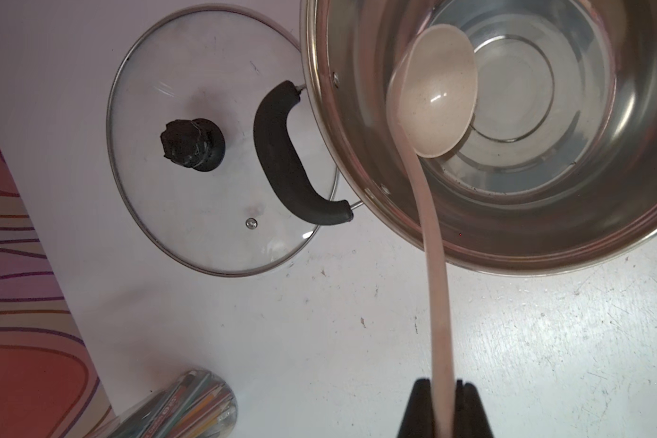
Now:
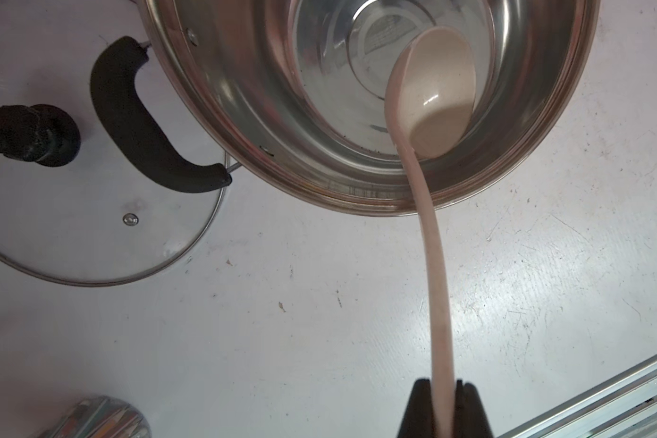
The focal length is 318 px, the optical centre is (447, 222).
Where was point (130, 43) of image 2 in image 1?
[289, 86]
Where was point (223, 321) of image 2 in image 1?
[310, 325]
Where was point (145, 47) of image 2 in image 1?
[299, 90]
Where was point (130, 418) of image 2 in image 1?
[224, 395]
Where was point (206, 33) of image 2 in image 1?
[347, 76]
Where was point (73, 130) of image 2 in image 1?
[221, 141]
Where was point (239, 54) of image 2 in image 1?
[368, 93]
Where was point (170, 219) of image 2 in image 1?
[281, 226]
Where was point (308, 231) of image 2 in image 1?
[397, 255]
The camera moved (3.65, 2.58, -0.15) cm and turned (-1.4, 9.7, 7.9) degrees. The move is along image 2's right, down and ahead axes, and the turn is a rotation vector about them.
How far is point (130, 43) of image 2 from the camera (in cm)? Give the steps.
Match in image 1: (289, 86)
Lens distortion: small, but non-square pixels can throw off triangulation
Depth ~ 17.1 cm
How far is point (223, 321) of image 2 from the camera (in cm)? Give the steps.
Match in image 1: (310, 325)
Lens distortion: small
With the camera's turn undone = (310, 325) rotated by (1.4, -9.7, -7.9) degrees = (259, 348)
Parallax in x = 259 - 223 = 36 px
Pixels from centre = 259 - 447 = -188 px
Depth = (focal length * move right - pixels from centre * move ahead) / parallax = (318 * 3.65 - (-188) * (-0.15)) / 36 = (1160.7 - 28.2) / 36 = 1132.5 / 36 = 31.5 cm
